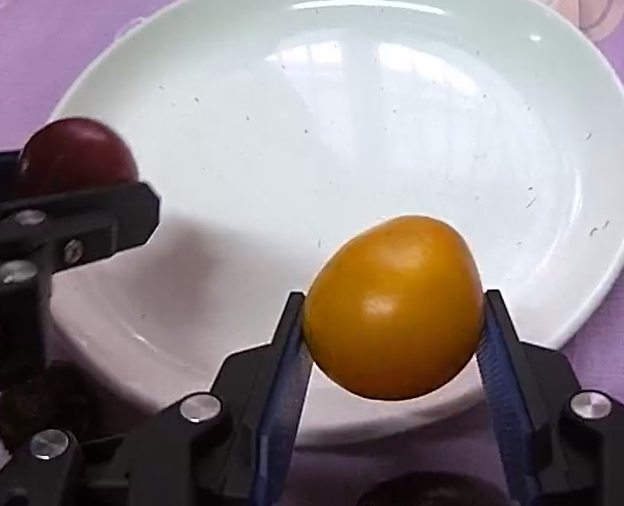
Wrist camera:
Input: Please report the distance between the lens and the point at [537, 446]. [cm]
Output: Approx. 6.9 cm
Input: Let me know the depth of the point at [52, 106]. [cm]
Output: Approx. 28.6 cm
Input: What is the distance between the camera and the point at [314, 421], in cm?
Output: Approx. 13.6 cm
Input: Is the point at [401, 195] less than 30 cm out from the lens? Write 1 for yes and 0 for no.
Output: 1
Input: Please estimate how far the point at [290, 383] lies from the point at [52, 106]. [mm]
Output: Approx. 266 mm
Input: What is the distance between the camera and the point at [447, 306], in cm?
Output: Approx. 9.8 cm
